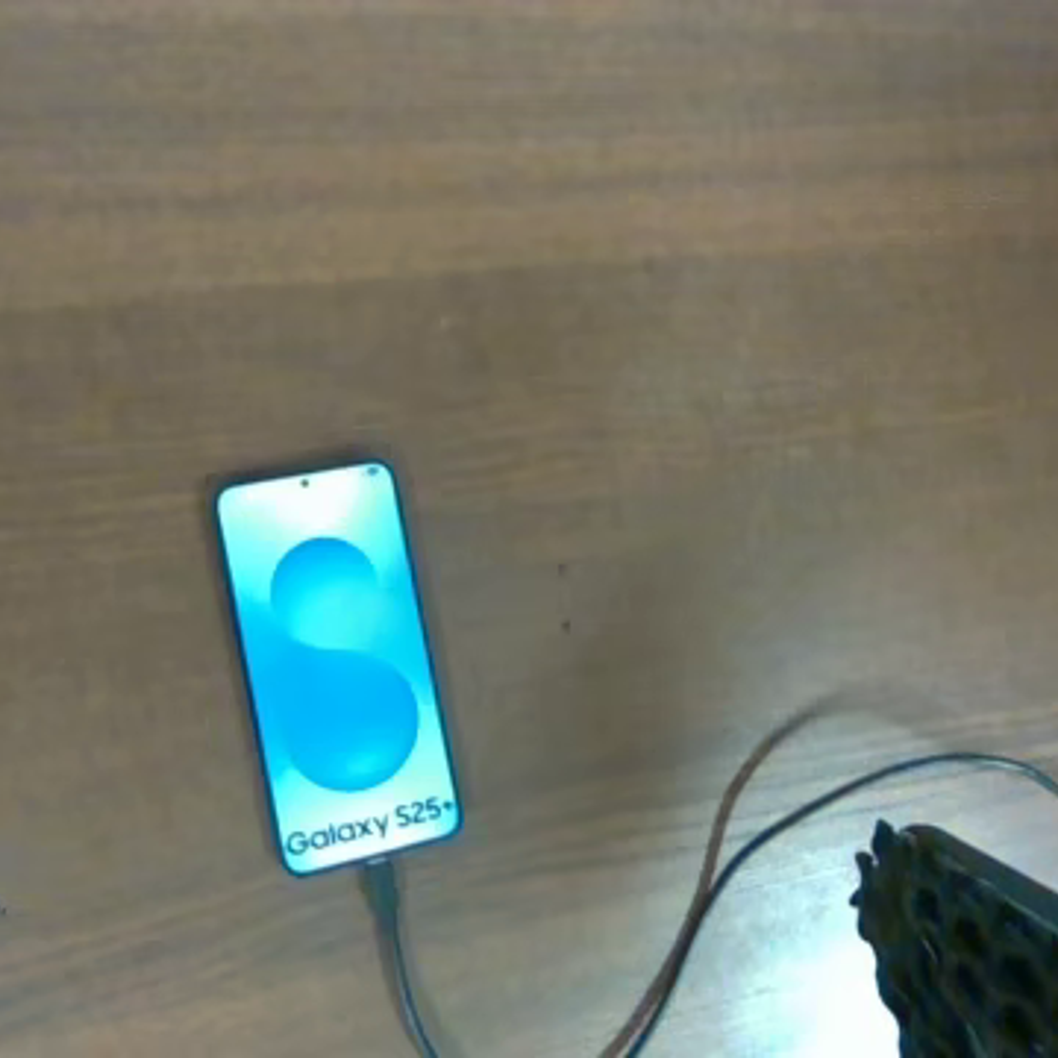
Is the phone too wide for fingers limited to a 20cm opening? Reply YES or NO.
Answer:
NO
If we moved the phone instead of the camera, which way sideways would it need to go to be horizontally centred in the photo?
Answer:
right
